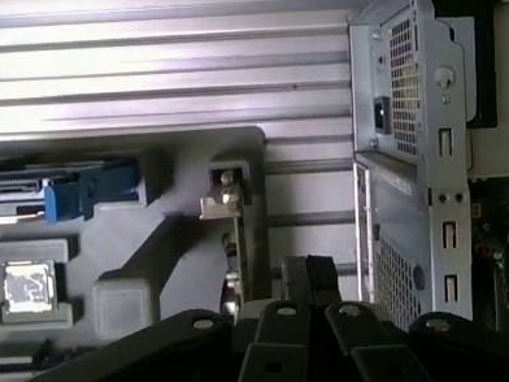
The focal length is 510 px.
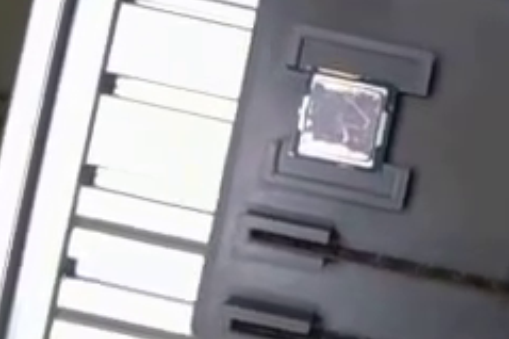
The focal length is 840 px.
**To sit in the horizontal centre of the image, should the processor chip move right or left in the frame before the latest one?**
right

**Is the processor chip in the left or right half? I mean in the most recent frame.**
right

